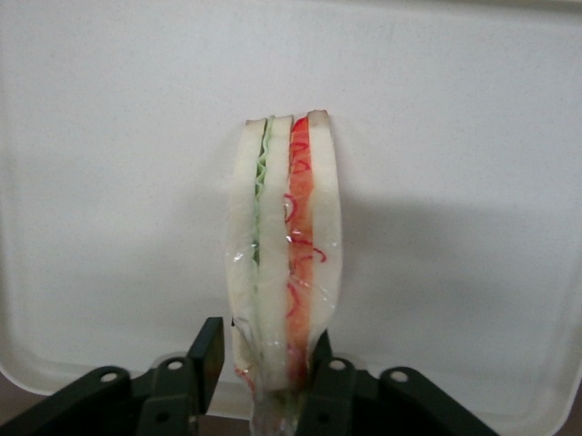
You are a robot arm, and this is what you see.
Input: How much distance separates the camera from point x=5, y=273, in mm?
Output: About 229 mm.
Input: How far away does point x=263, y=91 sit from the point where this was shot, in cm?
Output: 19.5 cm, roughly.
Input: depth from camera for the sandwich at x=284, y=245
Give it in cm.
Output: The depth is 14.7 cm.
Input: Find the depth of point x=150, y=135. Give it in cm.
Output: Looks like 20.4 cm.
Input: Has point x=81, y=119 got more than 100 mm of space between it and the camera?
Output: Yes.
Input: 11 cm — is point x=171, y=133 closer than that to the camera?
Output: No.
